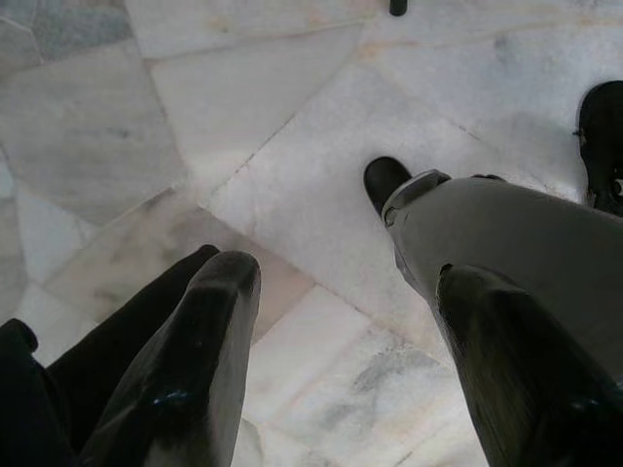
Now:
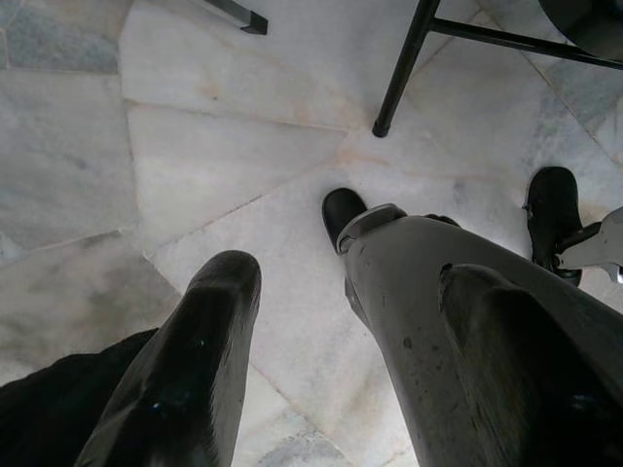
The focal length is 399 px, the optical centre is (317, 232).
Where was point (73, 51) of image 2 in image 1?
[89, 27]
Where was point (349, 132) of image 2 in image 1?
[366, 22]
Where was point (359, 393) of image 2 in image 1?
hidden
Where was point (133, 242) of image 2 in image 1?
[187, 195]
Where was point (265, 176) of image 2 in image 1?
[292, 94]
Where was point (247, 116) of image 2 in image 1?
[260, 38]
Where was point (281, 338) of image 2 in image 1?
[348, 254]
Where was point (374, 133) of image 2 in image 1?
[392, 14]
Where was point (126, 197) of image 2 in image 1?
[169, 154]
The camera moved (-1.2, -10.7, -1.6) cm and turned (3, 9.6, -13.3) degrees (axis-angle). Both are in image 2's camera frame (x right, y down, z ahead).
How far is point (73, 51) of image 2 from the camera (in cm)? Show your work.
In image 1: (89, 27)
Lens distortion: small
With the camera's turn undone = (89, 27) rotated by (-3, -9.6, 13.3) degrees = (58, -25)
Disparity in y = -25 - 51 = -76 px
Pixels from centre = -25 - 232 = -257 px
Depth = (focal length * move down - pixels from centre * move ahead) / disparity = (399 * (-10.7) - (-257) * (-1.6)) / (-76) = (-4269.3 - 411.2) / (-76) = -4680.5 / (-76) = 61.6 cm
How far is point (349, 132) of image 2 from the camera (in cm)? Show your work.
In image 1: (366, 22)
Lens distortion: small
With the camera's turn undone = (366, 22) rotated by (-3, -9.6, 13.3) degrees = (342, 59)
Disparity in y = 59 - 132 = -73 px
Pixels from centre = 59 - 232 = -173 px
Depth = (focal length * move down - pixels from centre * move ahead) / disparity = (399 * (-10.7) - (-173) * (-1.6)) / (-73) = (-4269.3 - 276.8) / (-73) = -4546.1 / (-73) = 62.3 cm
